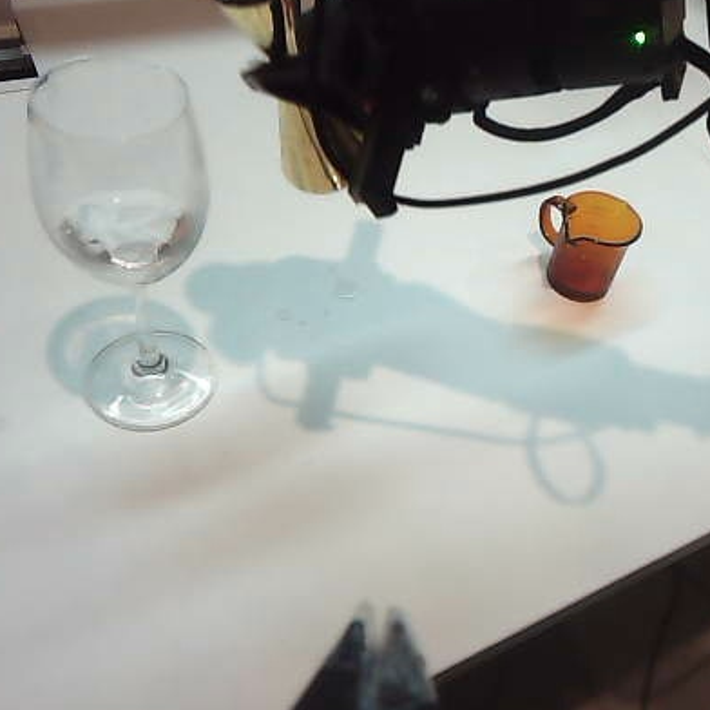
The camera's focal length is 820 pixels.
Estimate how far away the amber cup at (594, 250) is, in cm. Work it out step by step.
Real span ≈ 7.6 cm
Opposite edges: (586, 193), (601, 295)
Apparent span = sqrt((601 - 586)^2 + (295 - 193)^2) = 103 px
Distance = focal length * real span / apparent span = 820 * 7.6 / 103 = 60.5 cm
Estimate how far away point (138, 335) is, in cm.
51.2
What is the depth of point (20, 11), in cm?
73.3
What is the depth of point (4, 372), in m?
0.489
